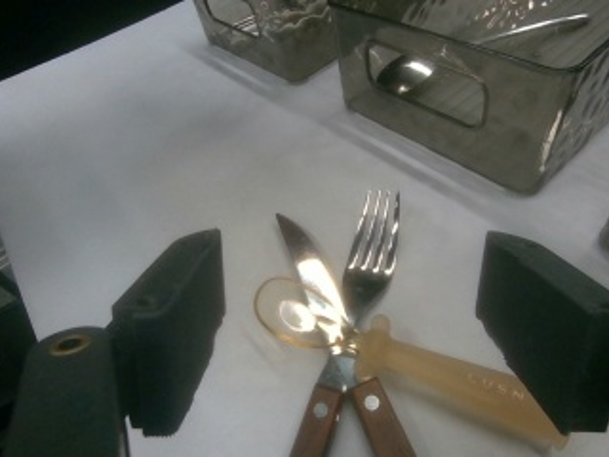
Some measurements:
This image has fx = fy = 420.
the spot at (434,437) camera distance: 158 millimetres
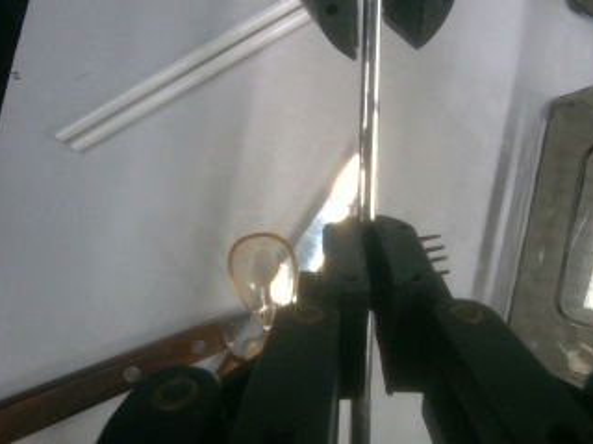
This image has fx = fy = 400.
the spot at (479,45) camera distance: 201 millimetres
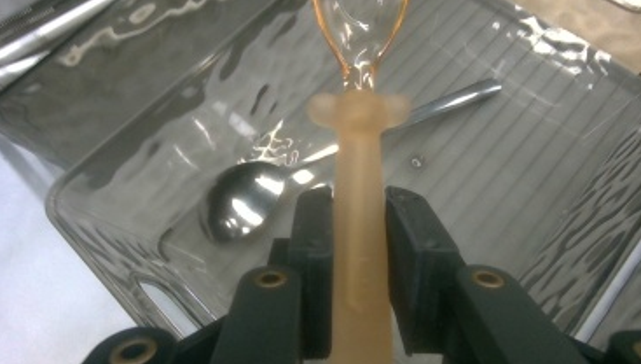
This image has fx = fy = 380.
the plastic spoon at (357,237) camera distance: 79 millimetres
